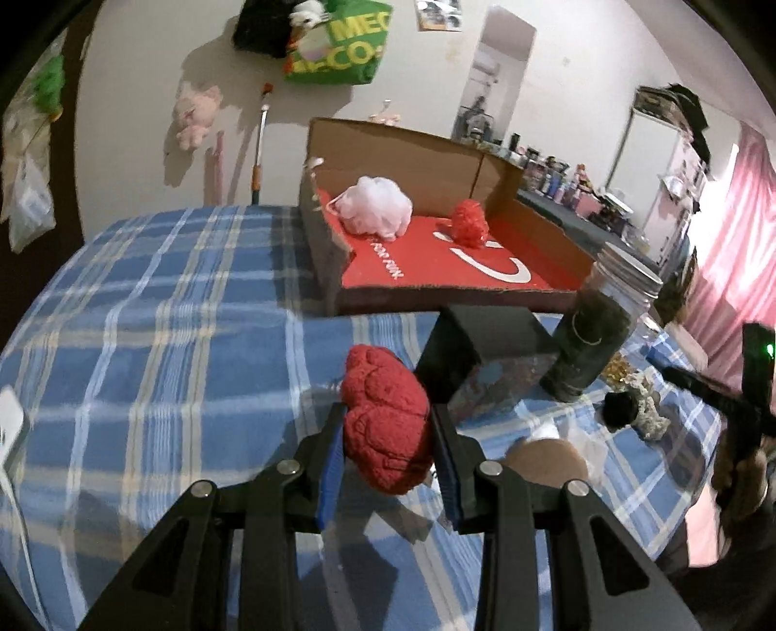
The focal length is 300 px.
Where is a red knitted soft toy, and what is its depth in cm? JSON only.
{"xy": [386, 420], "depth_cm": 10.4}
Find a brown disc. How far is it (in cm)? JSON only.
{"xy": [546, 456], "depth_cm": 13.6}
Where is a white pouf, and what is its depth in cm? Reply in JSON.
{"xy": [376, 207], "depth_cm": 32.0}
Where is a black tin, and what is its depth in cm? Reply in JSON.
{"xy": [485, 359], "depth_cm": 13.3}
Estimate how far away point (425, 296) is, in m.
0.225
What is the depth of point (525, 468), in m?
0.138
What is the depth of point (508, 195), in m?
0.464
